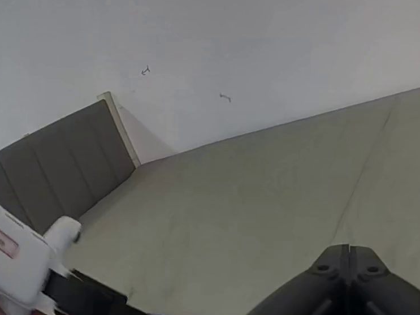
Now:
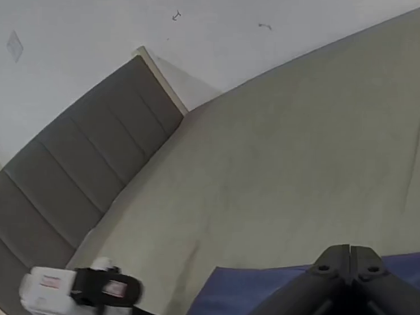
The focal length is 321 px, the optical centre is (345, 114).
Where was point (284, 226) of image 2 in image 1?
[211, 285]
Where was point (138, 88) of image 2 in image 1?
[97, 130]
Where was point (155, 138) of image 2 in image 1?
[105, 183]
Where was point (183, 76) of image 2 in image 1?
[142, 129]
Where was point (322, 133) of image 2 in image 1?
[258, 209]
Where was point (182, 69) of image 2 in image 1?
[142, 122]
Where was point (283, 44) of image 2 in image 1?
[239, 117]
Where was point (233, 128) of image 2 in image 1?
[180, 189]
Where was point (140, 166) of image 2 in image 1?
[87, 207]
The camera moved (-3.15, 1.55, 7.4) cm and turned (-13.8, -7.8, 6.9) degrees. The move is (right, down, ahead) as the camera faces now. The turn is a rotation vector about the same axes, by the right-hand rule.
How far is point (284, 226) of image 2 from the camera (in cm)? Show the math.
In image 1: (211, 285)
Lens distortion: too large to triangulate
Depth by eye ~ 44.0 cm
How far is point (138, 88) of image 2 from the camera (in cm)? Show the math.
In image 1: (97, 130)
Lens distortion: too large to triangulate
Depth by eye ~ 118.6 cm
